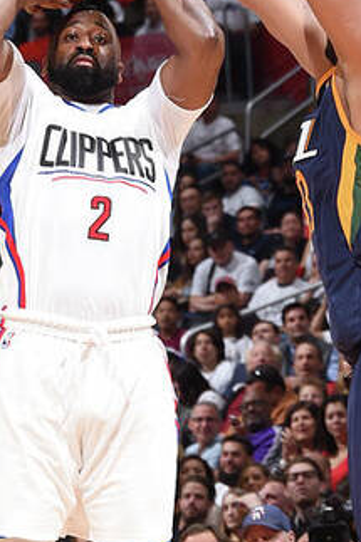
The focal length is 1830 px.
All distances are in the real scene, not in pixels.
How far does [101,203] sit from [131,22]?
37.8 feet

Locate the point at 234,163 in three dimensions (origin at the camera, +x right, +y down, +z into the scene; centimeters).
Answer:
(43, -87, 1485)

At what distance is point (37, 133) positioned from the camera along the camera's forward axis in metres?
5.32

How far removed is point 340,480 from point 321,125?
559 centimetres

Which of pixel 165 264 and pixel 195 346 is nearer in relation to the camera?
pixel 165 264

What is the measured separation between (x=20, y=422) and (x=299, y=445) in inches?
197

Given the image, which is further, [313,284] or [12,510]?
[313,284]

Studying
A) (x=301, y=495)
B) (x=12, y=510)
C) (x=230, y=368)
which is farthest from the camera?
(x=230, y=368)

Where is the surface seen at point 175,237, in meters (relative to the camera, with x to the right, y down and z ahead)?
(-0.04, -0.27, 14.77)

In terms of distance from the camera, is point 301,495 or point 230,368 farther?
point 230,368

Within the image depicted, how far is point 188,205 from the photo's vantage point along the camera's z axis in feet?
47.5

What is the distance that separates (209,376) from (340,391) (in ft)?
6.36

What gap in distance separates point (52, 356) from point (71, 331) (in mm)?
94

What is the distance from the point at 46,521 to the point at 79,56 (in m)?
1.40

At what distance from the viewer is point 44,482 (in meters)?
5.12

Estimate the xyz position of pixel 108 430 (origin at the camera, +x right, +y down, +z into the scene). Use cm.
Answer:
(-20, 45, 516)

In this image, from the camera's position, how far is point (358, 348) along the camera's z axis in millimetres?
4435

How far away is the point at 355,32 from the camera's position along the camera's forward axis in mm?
4307

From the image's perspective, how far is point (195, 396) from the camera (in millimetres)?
11839

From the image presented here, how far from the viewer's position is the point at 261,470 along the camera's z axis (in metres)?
9.87

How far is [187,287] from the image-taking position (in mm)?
14056

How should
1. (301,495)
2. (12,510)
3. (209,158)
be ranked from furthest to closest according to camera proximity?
(209,158) > (301,495) > (12,510)

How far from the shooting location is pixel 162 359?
536 centimetres
